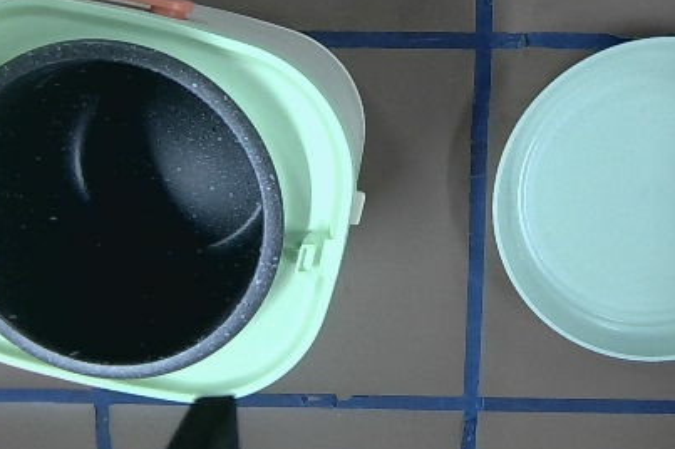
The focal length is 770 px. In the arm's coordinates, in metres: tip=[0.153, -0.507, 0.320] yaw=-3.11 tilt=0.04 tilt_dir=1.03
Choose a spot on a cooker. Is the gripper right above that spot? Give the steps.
Cooker: at (123, 211)
Where the gripper would land: (445, 152)
Error right in the image ≈ -0.174 m
Error up in the image ≈ -0.018 m
Image right, in the arm's axes = (cos(yaw), sin(yaw)) = (cos(-3.11), sin(-3.11)) = (-1.000, -0.032)
Image up, in the arm's axes = (-sin(yaw), cos(yaw)) = (0.032, -1.000)
Move = error right × image right + error up × image up = -0.174 × (-1.000, -0.032) + (-0.018) × (0.032, -1.000) = (0.173, 0.024) m
Goal = tip + move = (0.153, -0.507) + (0.173, 0.024) = (0.326, -0.483) m
Length of the move = √(0.173² + 0.024²) = 0.175 m
Lined up (within 0.02 m)? 0.175 ≥ 0.02, so no
